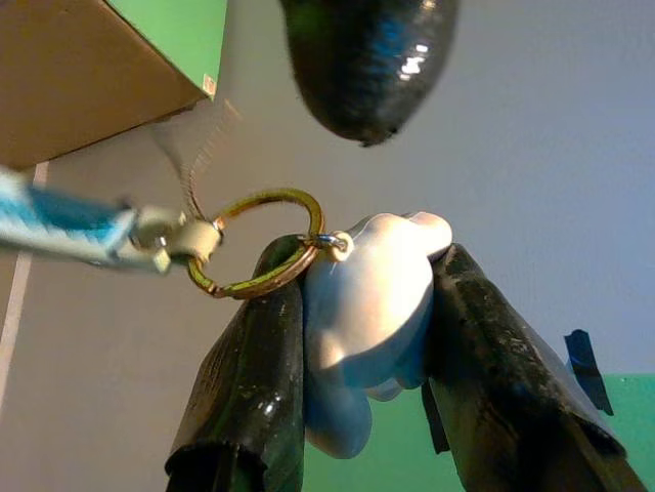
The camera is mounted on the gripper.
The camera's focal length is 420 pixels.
Compare the spot at (402,244) with the spot at (638,47): which one is closer to the camera? Format: JSON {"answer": "spot at (402,244)"}
Report the depth value at the white fob at pixel (367,308). Report lengths in millimeters. Format: JSON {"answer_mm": 72}
What is the distance between the camera and the spot at (338,326)? Report lengths in millimeters. Format: JSON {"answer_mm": 72}
Taking depth into account, what's the distance between the white fob at pixel (367,308) and the spot at (620,256)? Report lengths in millimeters. Format: JSON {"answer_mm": 386}
